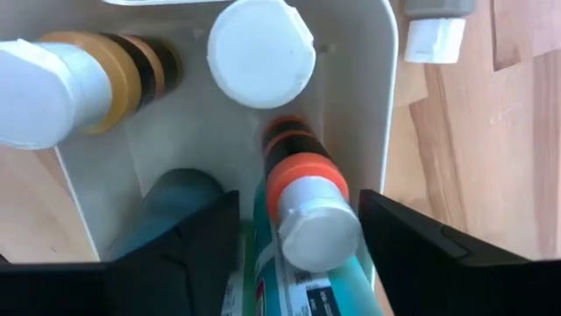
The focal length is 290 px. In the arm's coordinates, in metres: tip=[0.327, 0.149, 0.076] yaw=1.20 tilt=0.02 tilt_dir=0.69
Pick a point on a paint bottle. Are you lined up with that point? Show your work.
Paint bottle: at (314, 219)
Going straight down, the gripper lands at: (306, 204)
Error right in the picture: about 0.000 m
Error up in the picture: about 0.005 m (measured in the arm's xy plane; from this camera angle, the point appears below the landing spot)
Picture right, in the arm's axes = (cos(yaw), sin(yaw)) = (cos(1.20), sin(1.20)) = (0.362, 0.932)
Picture up, in the arm's axes = (-sin(yaw), cos(yaw)) = (-0.932, 0.362)
Move = error right * picture right + error up * picture up = 0.000 * (0.362, 0.932) + 0.005 * (-0.932, 0.362) = (-0.005, 0.002) m
New position = tip + move = (0.327, 0.149) + (-0.005, 0.002) = (0.322, 0.151) m
Length of the move = sqrt((-0.005)^2 + 0.002^2) = 0.005 m
Lined up (within 0.02 m)? 0.005 < 0.02, so yes
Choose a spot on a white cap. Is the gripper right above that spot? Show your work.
White cap: at (261, 53)
Going straight down, the gripper lands at: (306, 204)
Error right in the picture: about -0.015 m
Error up in the picture: about 0.055 m
Picture right, in the arm's axes = (cos(yaw), sin(yaw)) = (cos(1.20), sin(1.20)) = (0.362, 0.932)
Picture up, in the arm's axes = (-sin(yaw), cos(yaw)) = (-0.932, 0.362)
Move = error right * picture right + error up * picture up = -0.015 * (0.362, 0.932) + 0.055 * (-0.932, 0.362) = (-0.057, 0.006) m
New position = tip + move = (0.327, 0.149) + (-0.057, 0.006) = (0.270, 0.155) m
Length of the move = sqrt((-0.057)^2 + 0.006^2) = 0.057 m
Lined up (within 0.02 m)? 0.057 >= 0.02, so no
